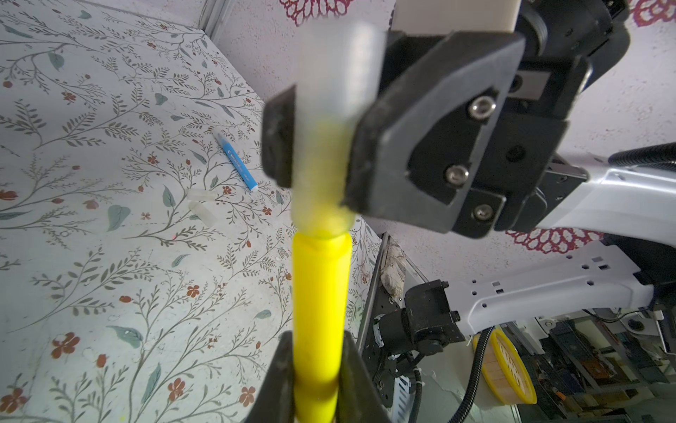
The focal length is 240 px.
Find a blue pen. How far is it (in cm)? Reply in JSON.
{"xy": [235, 161], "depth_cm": 40.9}
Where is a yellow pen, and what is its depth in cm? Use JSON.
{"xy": [319, 311], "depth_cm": 6.1}
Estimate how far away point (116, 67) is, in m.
0.36
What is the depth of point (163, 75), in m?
0.41
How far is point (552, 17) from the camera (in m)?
0.13
